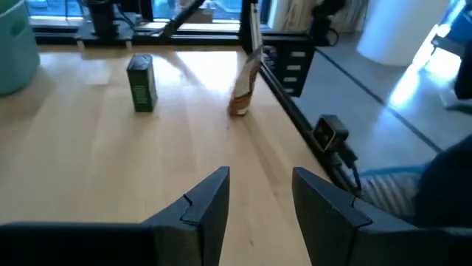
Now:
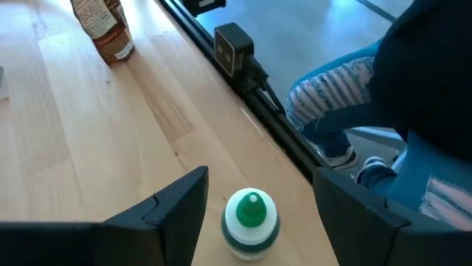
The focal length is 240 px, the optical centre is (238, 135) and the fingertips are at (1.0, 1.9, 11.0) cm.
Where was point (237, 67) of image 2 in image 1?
[330, 146]
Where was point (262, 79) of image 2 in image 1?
[352, 160]
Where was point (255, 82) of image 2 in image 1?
[341, 160]
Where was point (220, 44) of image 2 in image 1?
[321, 127]
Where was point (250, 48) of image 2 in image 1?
[345, 136]
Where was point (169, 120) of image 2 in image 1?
[271, 169]
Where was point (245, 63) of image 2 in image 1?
[339, 145]
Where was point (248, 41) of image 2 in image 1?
[346, 131]
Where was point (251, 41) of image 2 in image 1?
[347, 131]
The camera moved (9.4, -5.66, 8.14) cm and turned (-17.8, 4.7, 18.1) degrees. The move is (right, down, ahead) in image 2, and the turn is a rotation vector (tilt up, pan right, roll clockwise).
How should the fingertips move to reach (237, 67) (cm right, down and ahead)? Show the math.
In image 1: (330, 146)
Lens distortion: small
With the camera's turn undone = (330, 146) rotated by (17.8, -4.7, -18.1) degrees = (299, 44)
Parallax in x = 299 - 237 = 62 px
Pixels from centre = 299 - 238 = 61 px
Depth = (focal length * move right - pixels from centre * move ahead) / parallax = (240 * 9.4 - 61 * 8.14) / 62 = (2256 - 496.54) / 62 = 1759.46 / 62 = 28.4 cm
Right of the camera = (x - centre x) * depth / focal length = (237 - 238) * 28.4 / 240 = -0.1 cm
Down from the camera = (y - centre y) * depth / focal length = (67 - 135) * 28.4 / 240 = -8.0 cm
From the fingertips = (right, down, depth) - fingertips = (-0.1, -8.0, 28.4) - (1.0, 1.9, 11.0) = (-1.1, -9.9, 17.4) cm
Between the fingers? no
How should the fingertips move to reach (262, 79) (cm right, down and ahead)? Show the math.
In image 1: (352, 160)
Lens distortion: small
With the camera's turn undone = (352, 160) rotated by (17.8, -4.7, -18.1) degrees = (323, 52)
Parallax in x = 323 - 262 = 61 px
Pixels from centre = 323 - 238 = 85 px
Depth = (focal length * move right - pixels from centre * move ahead) / parallax = (240 * 9.4 - 85 * 8.14) / 61 = (2256 - 691.9) / 61 = 1564.1 / 61 = 25.6 cm
Right of the camera = (x - centre x) * depth / focal length = (262 - 238) * 25.6 / 240 = 2.6 cm
Down from the camera = (y - centre y) * depth / focal length = (79 - 135) * 25.6 / 240 = -6.0 cm
From the fingertips = (right, down, depth) - fingertips = (2.6, -6.0, 25.6) - (1.0, 1.9, 11.0) = (1.6, -7.9, 14.6) cm
Between the fingers? no
